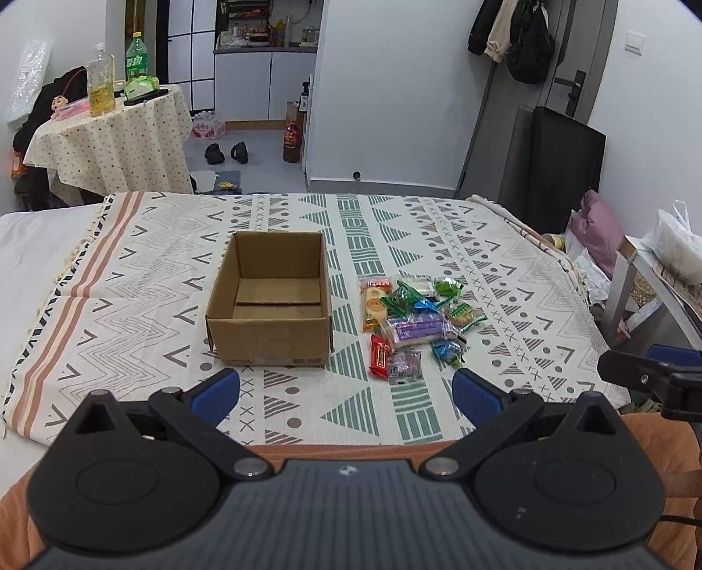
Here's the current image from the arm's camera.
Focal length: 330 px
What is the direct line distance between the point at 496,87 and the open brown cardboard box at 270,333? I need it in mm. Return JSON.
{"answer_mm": 1780}

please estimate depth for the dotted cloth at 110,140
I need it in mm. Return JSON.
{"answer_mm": 670}

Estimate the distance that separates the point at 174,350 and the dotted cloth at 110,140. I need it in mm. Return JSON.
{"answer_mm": 700}

